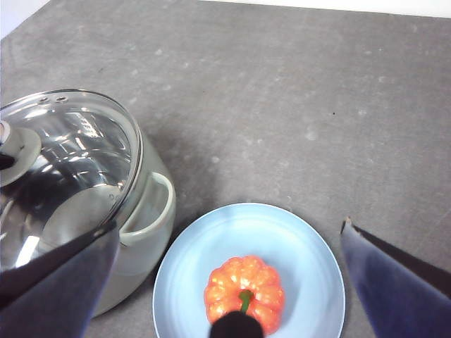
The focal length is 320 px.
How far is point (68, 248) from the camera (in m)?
0.099
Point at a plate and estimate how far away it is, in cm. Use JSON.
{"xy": [303, 246], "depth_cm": 36.8}
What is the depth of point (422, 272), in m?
0.089
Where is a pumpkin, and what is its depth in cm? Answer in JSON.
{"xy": [244, 282], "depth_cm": 30.5}
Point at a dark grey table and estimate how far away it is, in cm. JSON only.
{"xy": [296, 91], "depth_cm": 52.5}
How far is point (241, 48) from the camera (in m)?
0.612
